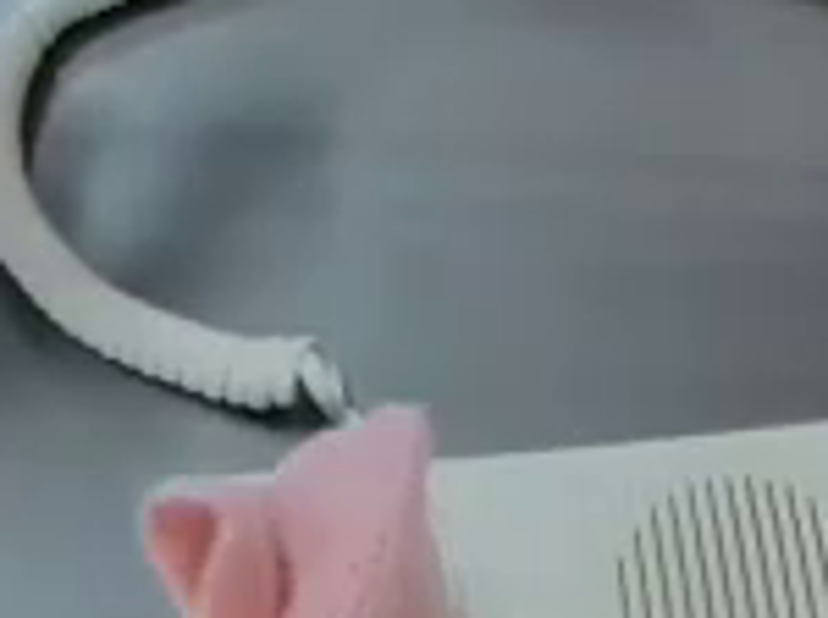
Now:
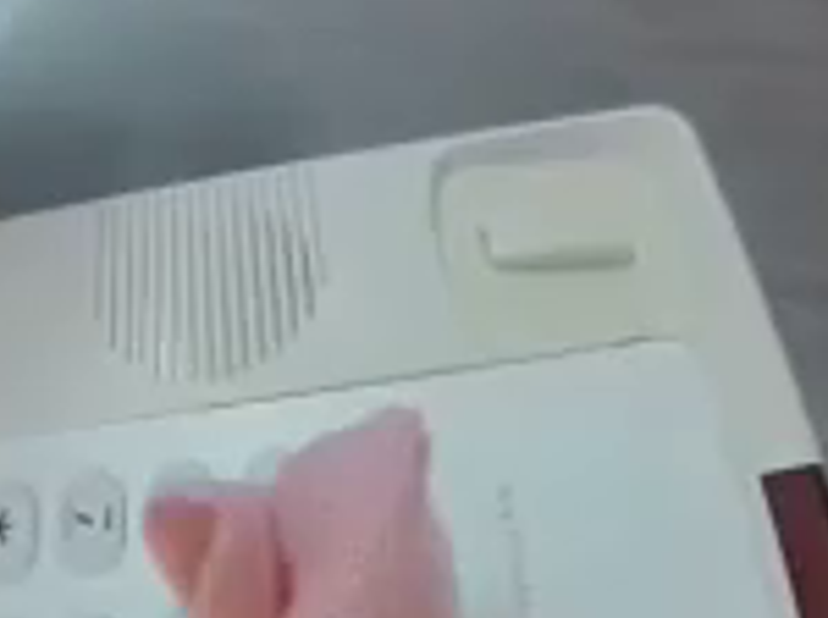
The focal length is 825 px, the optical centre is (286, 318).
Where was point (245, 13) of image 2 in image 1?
[613, 134]
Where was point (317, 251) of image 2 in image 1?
out of view
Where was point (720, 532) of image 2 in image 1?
out of view
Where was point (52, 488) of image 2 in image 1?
out of view
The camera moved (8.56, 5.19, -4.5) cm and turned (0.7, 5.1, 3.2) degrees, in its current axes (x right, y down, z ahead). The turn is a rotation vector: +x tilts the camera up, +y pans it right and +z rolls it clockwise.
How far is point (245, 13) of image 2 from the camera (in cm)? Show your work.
Same point in image 1: (613, 134)
Lens distortion: too large to triangulate
Depth by eye ≈ 28.1 cm
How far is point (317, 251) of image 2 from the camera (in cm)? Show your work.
Same point in image 1: out of view, so can't triangulate
Depth by eye ≈ 17.6 cm
